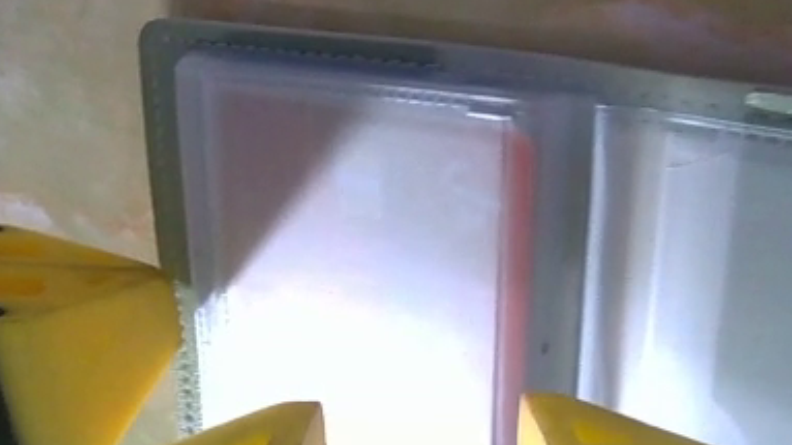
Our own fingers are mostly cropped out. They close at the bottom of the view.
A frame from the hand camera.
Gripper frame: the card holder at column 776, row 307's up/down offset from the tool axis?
0.4 inches up.
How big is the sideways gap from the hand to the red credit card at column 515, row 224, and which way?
0.5 inches right.
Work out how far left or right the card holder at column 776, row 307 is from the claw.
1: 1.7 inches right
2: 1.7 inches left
1
